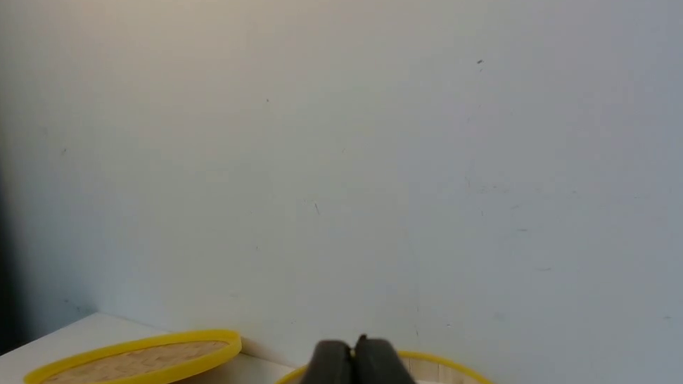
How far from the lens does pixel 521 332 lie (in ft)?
2.179

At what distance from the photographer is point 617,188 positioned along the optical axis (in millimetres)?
577

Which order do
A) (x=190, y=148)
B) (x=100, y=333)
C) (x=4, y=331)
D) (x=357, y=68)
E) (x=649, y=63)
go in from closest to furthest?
(x=649, y=63), (x=357, y=68), (x=190, y=148), (x=100, y=333), (x=4, y=331)

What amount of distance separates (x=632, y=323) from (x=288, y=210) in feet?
1.320

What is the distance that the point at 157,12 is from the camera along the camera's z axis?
82.1 cm

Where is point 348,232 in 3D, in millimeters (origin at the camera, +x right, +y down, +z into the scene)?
(8, 48, 751)

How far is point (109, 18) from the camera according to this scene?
871mm

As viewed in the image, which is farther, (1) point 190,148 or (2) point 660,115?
(1) point 190,148

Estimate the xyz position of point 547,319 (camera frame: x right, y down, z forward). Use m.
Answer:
(0.208, 0.129, 0.645)

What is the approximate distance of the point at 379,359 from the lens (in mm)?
105

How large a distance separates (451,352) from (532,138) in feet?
0.863

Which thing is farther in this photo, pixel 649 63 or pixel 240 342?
pixel 240 342

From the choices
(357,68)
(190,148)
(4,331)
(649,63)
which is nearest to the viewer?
(649,63)

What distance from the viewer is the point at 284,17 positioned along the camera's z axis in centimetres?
72.1

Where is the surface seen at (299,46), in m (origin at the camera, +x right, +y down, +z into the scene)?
(-0.047, -0.162, 0.719)

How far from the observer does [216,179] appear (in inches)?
33.18

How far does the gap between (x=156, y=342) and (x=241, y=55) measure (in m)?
0.429

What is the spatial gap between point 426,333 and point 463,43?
0.324m

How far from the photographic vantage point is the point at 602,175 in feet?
1.906

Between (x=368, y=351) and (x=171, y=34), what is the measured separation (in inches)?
30.57

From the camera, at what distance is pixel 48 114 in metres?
1.001

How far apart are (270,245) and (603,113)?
43.3cm

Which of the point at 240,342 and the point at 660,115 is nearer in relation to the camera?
the point at 660,115
